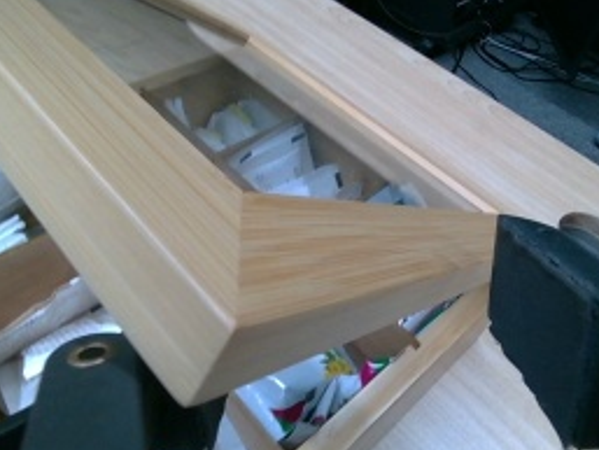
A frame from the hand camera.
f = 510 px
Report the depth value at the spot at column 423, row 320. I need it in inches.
About 9.5 in from the camera.
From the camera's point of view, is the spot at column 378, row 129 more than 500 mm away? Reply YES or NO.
NO.
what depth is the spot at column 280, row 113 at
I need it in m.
Looks like 0.319 m.
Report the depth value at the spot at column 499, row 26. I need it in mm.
Roughly 1885 mm.
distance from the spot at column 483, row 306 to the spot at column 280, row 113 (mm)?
It comes to 172 mm.
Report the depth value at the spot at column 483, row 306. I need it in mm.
Close to 222 mm.
